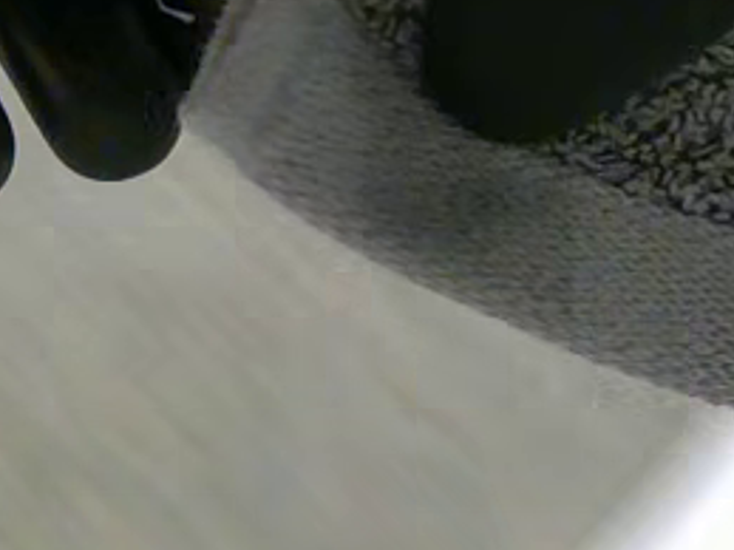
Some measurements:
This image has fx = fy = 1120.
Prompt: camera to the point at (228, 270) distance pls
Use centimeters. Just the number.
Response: 58.0

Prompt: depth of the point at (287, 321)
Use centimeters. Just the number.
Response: 58.9

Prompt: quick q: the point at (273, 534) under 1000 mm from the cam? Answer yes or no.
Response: Yes

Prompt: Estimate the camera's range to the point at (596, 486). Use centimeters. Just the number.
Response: 63.6

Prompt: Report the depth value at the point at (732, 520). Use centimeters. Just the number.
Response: 60.3

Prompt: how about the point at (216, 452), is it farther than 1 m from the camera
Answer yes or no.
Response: No

